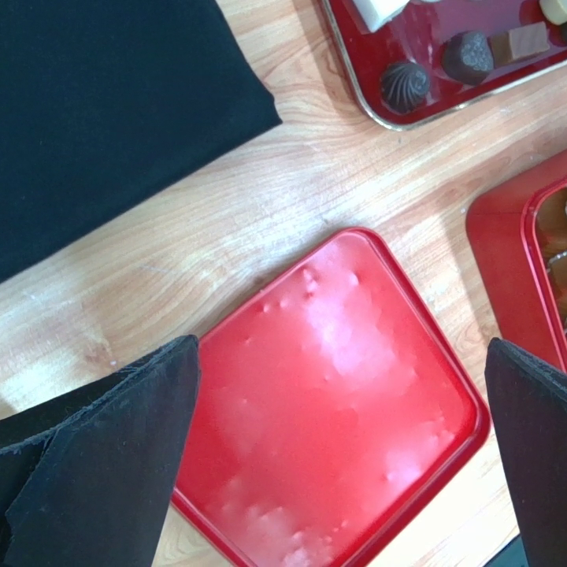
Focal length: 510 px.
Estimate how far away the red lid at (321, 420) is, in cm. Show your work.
Real size ~ 19.1 cm
Opposite edges: (191, 521), (439, 330)
Size in the image = sqrt((439 - 191)**2 + (521 - 330)**2) = 313 px
Distance = focal length * real size / size in the image = 510 * 19.1 / 313 = 31.1 cm
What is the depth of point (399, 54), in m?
0.308
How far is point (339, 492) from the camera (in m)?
0.329
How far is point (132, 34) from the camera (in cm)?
24.4
